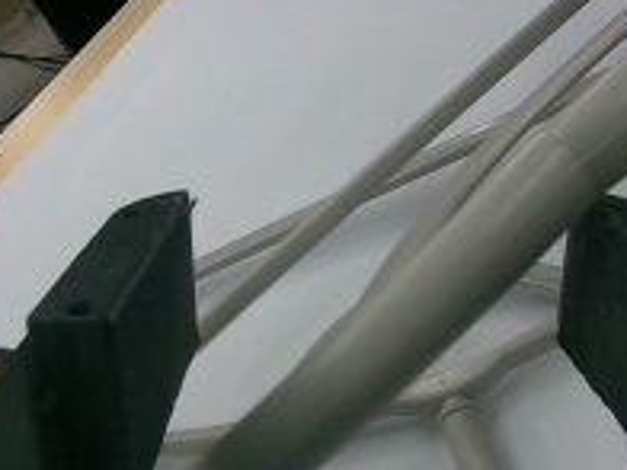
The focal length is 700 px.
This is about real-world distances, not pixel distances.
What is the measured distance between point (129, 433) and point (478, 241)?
0.045m

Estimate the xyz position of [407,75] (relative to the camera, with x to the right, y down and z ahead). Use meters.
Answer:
(0.050, -0.084, 0.360)

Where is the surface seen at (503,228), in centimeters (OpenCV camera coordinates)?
(2.3, -0.1, 8.3)

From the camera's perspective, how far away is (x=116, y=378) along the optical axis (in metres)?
0.074

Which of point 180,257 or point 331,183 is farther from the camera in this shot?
point 331,183

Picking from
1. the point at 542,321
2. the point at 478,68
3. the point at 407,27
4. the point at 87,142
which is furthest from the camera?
the point at 87,142

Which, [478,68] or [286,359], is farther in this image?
[478,68]

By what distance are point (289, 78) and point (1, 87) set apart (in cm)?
152.0

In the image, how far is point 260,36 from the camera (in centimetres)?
44.7

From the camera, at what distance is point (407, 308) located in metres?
0.084

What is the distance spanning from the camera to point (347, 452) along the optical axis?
234mm

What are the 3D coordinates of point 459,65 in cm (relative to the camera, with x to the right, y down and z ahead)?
(7.4, -8.7, 34.9)

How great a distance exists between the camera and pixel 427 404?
224 millimetres

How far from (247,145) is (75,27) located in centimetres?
118.8

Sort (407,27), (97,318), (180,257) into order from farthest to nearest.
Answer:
(407,27) → (180,257) → (97,318)

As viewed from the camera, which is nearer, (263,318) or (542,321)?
(542,321)

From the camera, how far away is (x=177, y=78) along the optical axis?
452 mm

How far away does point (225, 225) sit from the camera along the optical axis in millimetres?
336

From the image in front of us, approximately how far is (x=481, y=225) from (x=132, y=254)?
42 millimetres

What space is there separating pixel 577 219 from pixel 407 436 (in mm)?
159

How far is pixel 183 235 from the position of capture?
97mm

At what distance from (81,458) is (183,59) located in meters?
0.420

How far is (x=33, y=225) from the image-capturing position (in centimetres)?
40.0
